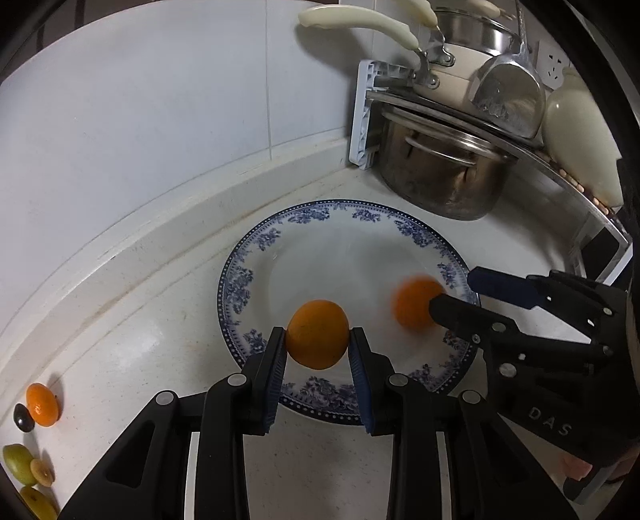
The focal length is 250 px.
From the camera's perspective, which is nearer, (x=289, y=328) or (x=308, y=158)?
(x=289, y=328)

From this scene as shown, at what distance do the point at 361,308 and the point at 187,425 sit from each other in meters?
0.145

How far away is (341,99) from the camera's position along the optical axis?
0.269 meters

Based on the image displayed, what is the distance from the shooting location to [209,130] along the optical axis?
180 millimetres

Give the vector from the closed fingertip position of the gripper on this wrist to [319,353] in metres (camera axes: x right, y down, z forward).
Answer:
(0.001, 0.001, -0.028)

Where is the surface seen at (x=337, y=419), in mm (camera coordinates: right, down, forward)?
(11, 83, 119)

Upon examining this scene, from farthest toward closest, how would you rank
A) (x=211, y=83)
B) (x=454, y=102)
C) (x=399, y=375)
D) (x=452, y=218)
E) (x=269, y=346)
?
(x=452, y=218)
(x=454, y=102)
(x=211, y=83)
(x=269, y=346)
(x=399, y=375)

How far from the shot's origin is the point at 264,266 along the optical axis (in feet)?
0.658

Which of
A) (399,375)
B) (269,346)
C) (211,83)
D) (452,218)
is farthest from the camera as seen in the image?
(452,218)

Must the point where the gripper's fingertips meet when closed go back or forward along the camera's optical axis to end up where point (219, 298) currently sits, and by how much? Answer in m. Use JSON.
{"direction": "forward", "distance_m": 0.040}

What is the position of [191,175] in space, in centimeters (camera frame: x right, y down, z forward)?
(-11.6, -8.8, 19.4)

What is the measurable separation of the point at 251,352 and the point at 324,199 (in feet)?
0.655

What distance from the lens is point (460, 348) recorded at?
148 millimetres

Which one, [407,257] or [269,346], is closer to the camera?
[269,346]

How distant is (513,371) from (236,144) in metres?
0.266

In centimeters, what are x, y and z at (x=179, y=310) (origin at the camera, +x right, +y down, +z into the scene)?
(-11.3, 3.3, 17.7)

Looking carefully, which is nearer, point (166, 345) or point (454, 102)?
point (166, 345)

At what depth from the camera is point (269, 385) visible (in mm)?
76

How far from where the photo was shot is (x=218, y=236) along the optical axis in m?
0.234

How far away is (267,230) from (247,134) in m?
0.103

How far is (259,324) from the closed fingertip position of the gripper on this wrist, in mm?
52

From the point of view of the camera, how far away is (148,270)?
0.192m

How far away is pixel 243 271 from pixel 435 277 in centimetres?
16.4

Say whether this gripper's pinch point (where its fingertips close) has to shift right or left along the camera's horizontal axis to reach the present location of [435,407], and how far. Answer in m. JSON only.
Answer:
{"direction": "right", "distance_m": 0.038}

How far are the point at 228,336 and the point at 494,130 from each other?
0.308 meters

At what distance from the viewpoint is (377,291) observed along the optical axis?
19.3 centimetres

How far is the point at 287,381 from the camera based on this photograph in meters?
0.136
